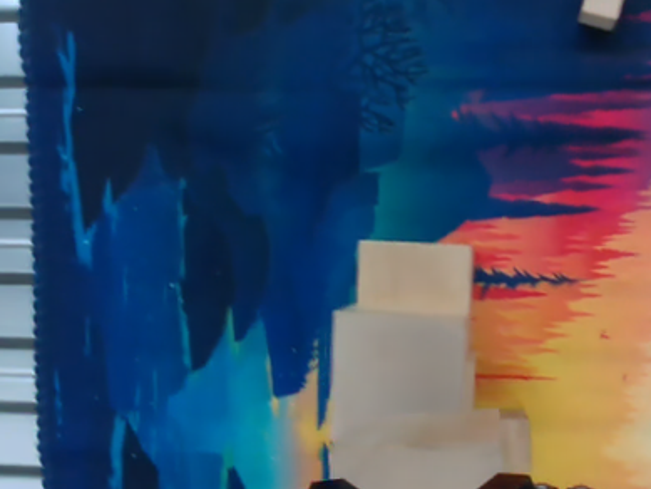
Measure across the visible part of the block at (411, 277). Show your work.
Real size ≈ 6.0 cm
Opposite edges: (359, 275), (472, 281)
Size in the image = √((472 - 359)² + (281 - 275)²) = 113 px
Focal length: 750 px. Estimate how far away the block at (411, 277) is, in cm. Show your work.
Depth = focal length · real size / size in the image = 750 · 6.0 / 113 = 39.8 cm
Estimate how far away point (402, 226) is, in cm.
45.3
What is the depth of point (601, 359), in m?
0.447
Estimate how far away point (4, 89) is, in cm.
46.8
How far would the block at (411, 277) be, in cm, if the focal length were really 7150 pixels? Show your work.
Depth = focal length · real size / size in the image = 7150 · 6.0 / 113 = 379.6 cm
